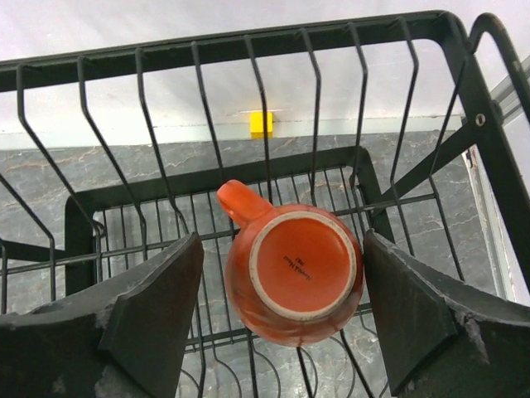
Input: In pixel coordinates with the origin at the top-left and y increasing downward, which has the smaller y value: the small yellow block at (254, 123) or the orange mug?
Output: The small yellow block
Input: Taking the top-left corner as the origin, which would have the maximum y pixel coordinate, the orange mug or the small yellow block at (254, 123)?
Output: The orange mug
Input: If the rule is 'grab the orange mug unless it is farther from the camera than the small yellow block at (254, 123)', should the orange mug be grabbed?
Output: Yes
